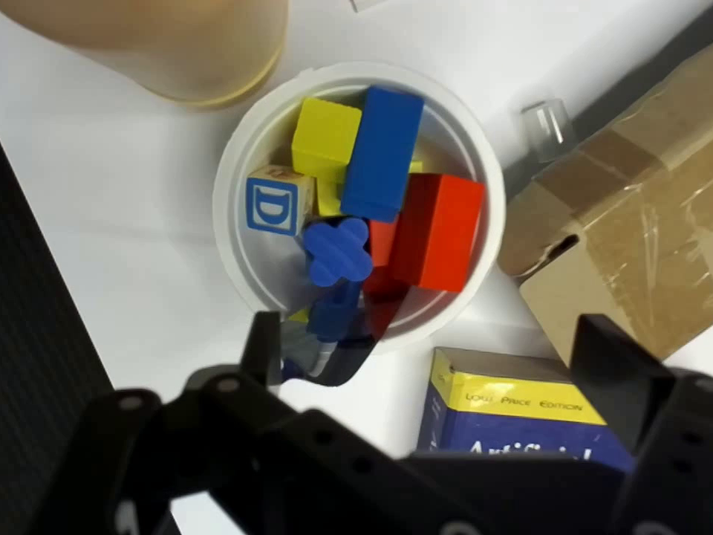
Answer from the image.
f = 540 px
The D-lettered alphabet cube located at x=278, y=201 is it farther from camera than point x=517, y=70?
No.

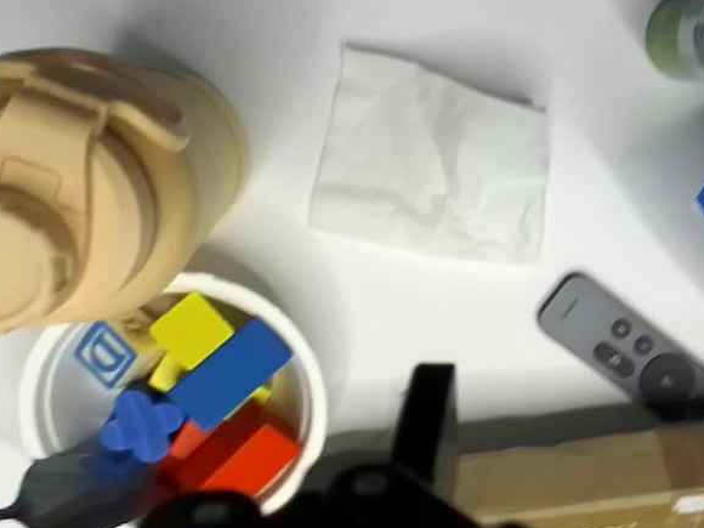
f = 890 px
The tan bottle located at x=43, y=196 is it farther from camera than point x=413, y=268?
No.

